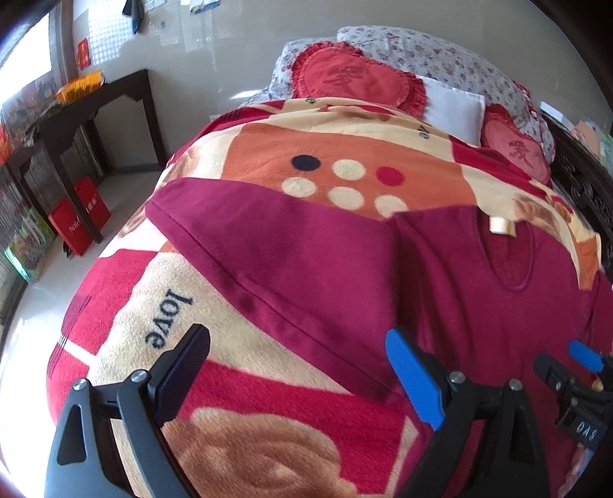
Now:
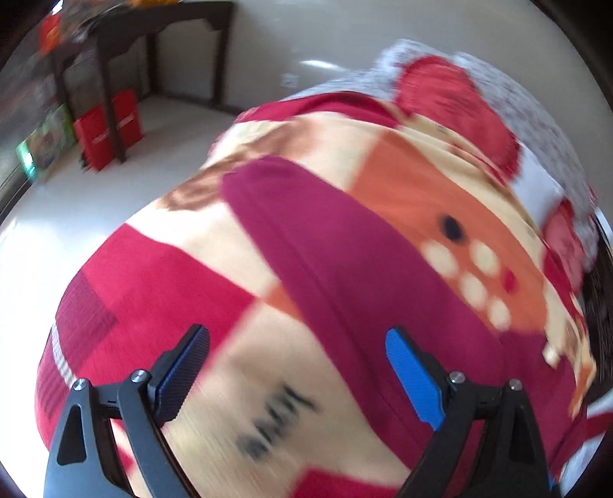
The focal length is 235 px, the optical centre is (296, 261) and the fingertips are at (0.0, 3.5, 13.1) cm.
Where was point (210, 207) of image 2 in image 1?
[141, 224]
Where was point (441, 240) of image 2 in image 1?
[297, 174]
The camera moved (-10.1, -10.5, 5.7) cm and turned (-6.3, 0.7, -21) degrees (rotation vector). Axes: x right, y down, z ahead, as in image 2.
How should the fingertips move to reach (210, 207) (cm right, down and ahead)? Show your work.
Same point in image 1: (141, 224)
Lens distortion: too large to triangulate
Estimated depth ≈ 19.4 cm
Right of the camera ≈ -7.6 cm
Down from the camera ≈ -4.8 cm
Offset = (right, down, depth) - fingertips = (-7.6, -4.8, 19.4) - (0.0, 3.5, 13.1) = (-7.6, -8.3, 6.3) cm
Between the fingers? no
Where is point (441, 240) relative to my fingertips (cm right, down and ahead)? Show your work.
Same point in image 1: (297, 174)
Lens distortion: too large to triangulate
Estimated depth ≈ 19.6 cm
Right of the camera ≈ 14.1 cm
Down from the camera ≈ -2.0 cm
Offset = (right, down, depth) - fingertips = (14.1, -2.0, 19.6) - (0.0, 3.5, 13.1) = (14.1, -5.5, 6.5) cm
Between the fingers? no
